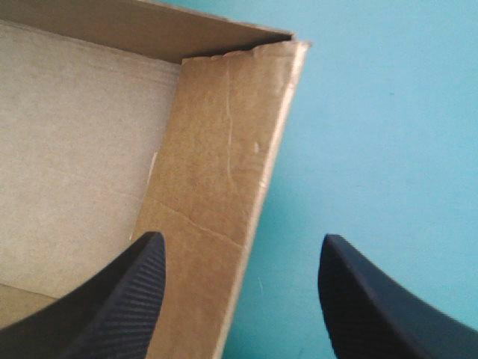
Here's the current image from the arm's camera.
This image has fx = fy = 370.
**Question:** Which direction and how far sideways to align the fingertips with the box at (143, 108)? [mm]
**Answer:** Looks like 67 millimetres to the left.

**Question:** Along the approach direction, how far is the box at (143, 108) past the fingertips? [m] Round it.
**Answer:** The box at (143, 108) is 0.15 metres ahead.

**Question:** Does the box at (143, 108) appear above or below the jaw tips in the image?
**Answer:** In the image, the box at (143, 108) is above the jaw tips.

